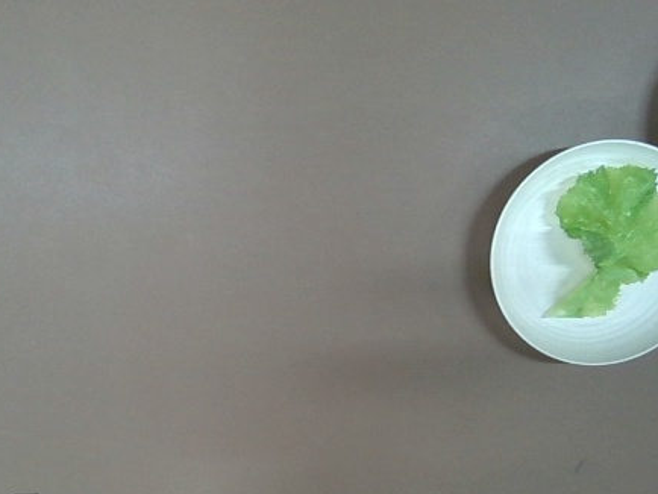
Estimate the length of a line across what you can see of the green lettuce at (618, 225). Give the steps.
Actual size ≈ 14.5 cm
Edges: (610, 309), (624, 166)
Apparent size = √((624 − 610)² + (309 − 166)²) = 144 px
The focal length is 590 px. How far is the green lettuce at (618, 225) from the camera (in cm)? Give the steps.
Distance from the camera = focal length × actual size / apparent size = 590 × 14.5 / 144 = 59.4 cm
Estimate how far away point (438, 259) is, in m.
0.614
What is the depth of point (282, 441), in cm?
65.3
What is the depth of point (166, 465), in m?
0.661
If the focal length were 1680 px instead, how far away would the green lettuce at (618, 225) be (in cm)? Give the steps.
Distance from the camera = focal length × actual size / apparent size = 1680 × 14.5 / 144 = 169.2 cm
